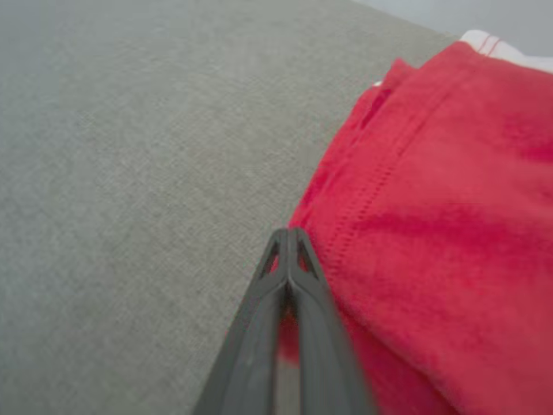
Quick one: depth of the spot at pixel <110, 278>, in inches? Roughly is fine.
It's 6 inches away.
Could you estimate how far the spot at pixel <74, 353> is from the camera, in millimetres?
About 127 millimetres.
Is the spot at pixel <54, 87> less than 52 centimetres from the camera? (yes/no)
yes
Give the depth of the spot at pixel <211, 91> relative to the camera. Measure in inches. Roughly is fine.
Approximately 8 inches.
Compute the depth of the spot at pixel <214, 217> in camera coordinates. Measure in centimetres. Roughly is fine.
About 15 centimetres from the camera.
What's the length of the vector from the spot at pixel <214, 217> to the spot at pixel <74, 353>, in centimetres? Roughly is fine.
Looks like 9 centimetres.
